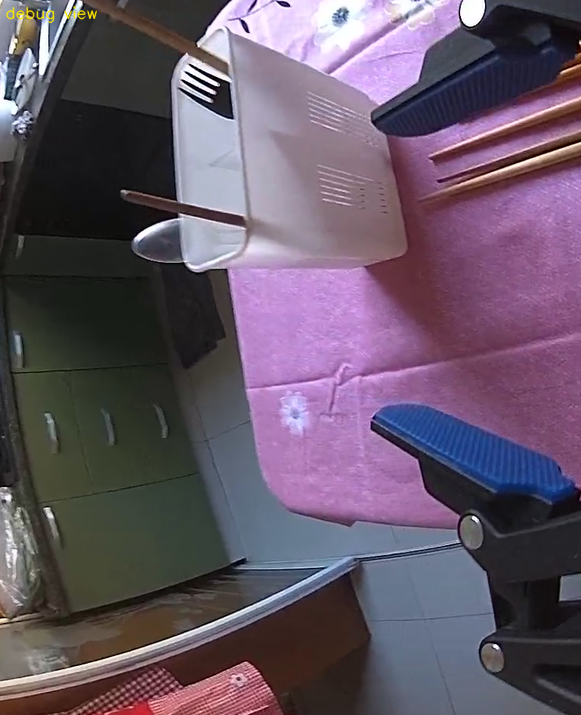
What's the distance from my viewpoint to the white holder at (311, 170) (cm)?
25.8

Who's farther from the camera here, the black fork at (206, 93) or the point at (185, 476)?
point at (185, 476)

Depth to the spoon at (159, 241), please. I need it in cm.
25.9

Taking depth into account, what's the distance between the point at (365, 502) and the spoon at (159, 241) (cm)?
27.4

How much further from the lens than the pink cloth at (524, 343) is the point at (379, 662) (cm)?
103.8

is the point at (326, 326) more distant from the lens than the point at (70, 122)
no

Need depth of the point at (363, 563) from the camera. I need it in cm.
134.6

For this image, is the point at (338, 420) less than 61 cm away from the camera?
yes

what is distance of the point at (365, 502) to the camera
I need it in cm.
38.9

